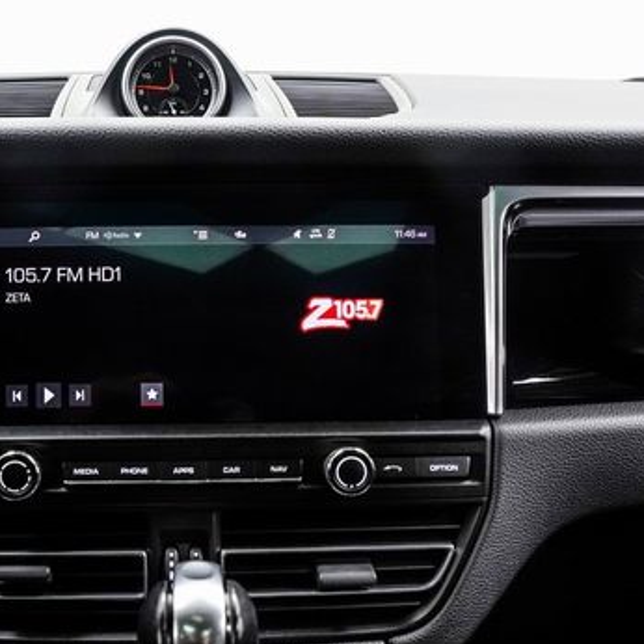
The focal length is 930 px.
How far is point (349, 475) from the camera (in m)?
0.447
